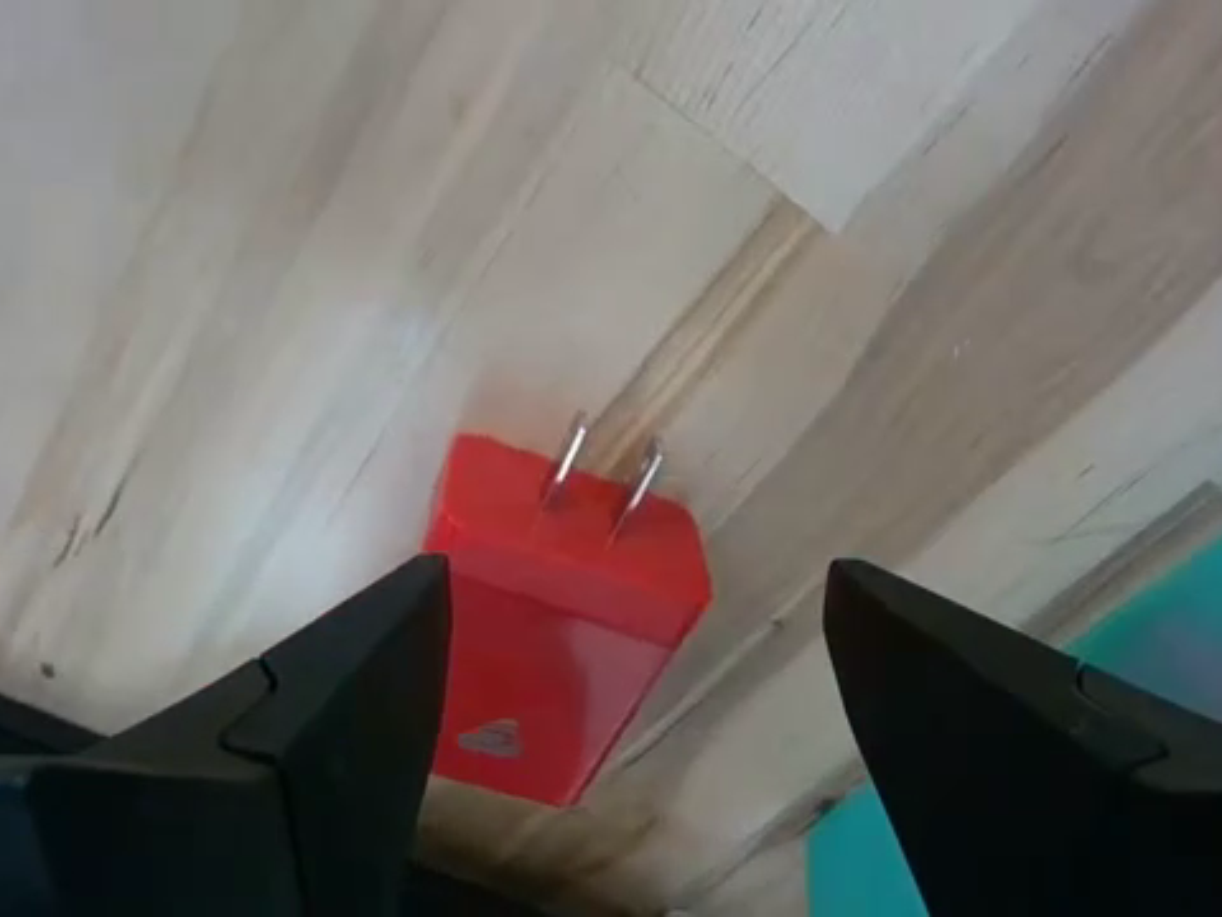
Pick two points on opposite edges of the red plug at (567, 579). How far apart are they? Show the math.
Physical size ≈ 6.5 cm
Edge pixels: (562, 450), (578, 798)
Size in the image = sqrt((578 - 562)^2 + (798 - 450)^2) = 348 px
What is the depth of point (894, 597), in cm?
9.1
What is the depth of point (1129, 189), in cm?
13.1
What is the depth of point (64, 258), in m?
0.133
